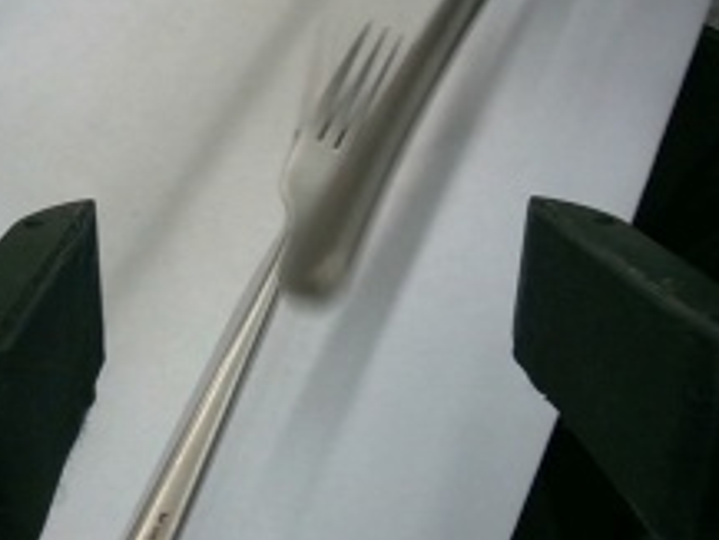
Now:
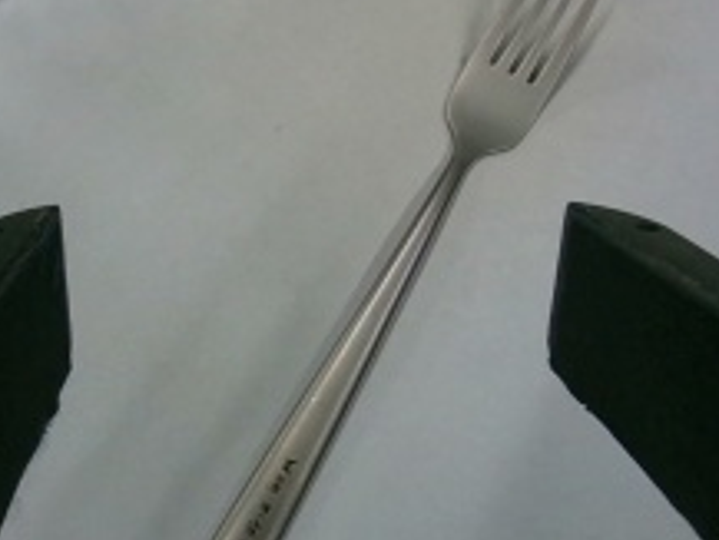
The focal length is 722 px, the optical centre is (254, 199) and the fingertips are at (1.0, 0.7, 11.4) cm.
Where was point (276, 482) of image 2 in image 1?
[153, 532]
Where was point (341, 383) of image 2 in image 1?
[201, 442]
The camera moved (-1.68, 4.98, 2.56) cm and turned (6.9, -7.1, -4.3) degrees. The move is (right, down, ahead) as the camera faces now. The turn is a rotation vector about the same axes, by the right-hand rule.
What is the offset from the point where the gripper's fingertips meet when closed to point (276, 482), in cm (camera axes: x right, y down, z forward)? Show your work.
In image 1: (153, 532)
Lens distortion: small
With the camera's turn undone = (153, 532) rotated by (-6.9, 7.1, 4.3) degrees = (210, 633)
Shift in y = 633 − 482 = 151 px
Pixels from centre = 633 − 199 = 434 px
Depth = (focal length × move down − pixels from centre × move ahead) ÷ shift = (722 × 4.98 − 434 × 2.56) ÷ 151 = (3595.56 − 1111.04) ÷ 151 = 2484.52 ÷ 151 = 16.5 cm
Right of the camera = (x − centre x) × depth ÷ focal length = (276 − 254) × 16.5 ÷ 722 = 0.5 cm
Down from the camera = (y − centre y) × depth ÷ focal length = (482 − 199) × 16.5 ÷ 722 = 6.5 cm
From the fingertips = (right, down, depth) − fingertips = (0.5, 6.5, 16.5) − (1.0, 0.7, 11.4) = (-0.5, 5.8, 5.1) cm
Is that point where the fingertips would close? no
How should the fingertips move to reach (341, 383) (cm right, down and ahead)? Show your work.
In image 1: (201, 442)
Lens distortion: small
With the camera's turn undone = (201, 442) rotated by (-6.9, 7.1, 4.3) degrees = (268, 541)
Shift in y = 541 − 383 = 158 px
Pixels from centre = 541 − 199 = 342 px
Depth = (focal length × move down − pixels from centre × move ahead) ÷ shift = (722 × 4.98 − 342 × 2.56) ÷ 158 = (3595.56 − 875.52) ÷ 158 = 2720.04 ÷ 158 = 17.2 cm
Right of the camera = (x − centre x) × depth ÷ focal length = (341 − 254) × 17.2 ÷ 722 = 2.1 cm
Down from the camera = (y − centre y) × depth ÷ focal length = (383 − 199) × 17.2 ÷ 722 = 4.4 cm
From the fingertips = (right, down, depth) − fingertips = (2.1, 4.4, 17.2) − (1.0, 0.7, 11.4) = (1.1, 3.7, 5.8) cm
Is that point where the fingertips would close? no
